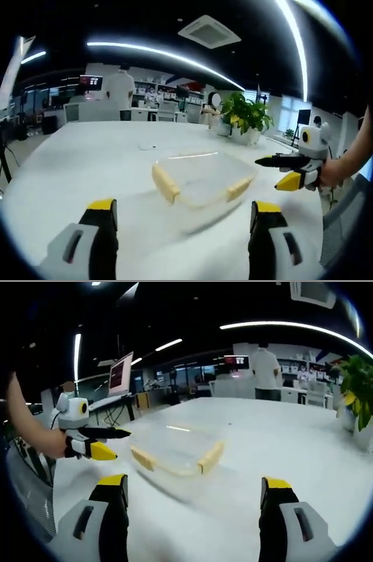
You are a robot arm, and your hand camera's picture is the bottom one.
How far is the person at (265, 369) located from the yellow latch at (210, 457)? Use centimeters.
234.6
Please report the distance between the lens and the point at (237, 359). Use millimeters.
2684
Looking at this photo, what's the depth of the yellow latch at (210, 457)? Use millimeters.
153
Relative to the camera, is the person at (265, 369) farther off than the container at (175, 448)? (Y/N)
Y
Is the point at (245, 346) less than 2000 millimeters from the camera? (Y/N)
N
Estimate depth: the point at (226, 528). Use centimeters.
11.0
